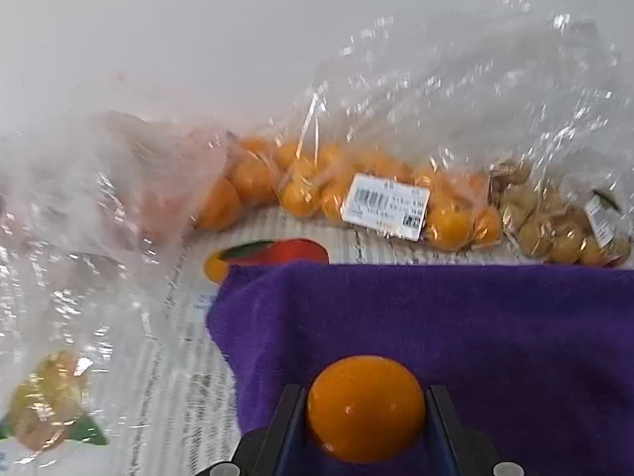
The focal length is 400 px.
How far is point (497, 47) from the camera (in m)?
0.268
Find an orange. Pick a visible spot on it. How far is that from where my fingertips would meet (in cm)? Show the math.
Where the fingertips would meet: pixel (364, 399), depth ≈ 13.1 cm
Orange: pixel (365, 412), depth ≈ 10.3 cm
Forward = object depth - fingertip depth = 10.3 - 13.1 = -2.8 cm
Right of the fingertips ≈ 0.0 cm
Down from the fingertips ≈ -0.4 cm
Straight-line distance = sqrt(forward^2 + right^2 + down^2) = sqrt((-2.8)^2 + 0.0^2 + (-0.4)^2) = 2.8 cm
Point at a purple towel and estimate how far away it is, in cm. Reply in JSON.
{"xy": [591, 379], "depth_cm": 21.4}
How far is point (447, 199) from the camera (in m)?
0.278
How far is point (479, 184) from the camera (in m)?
0.293
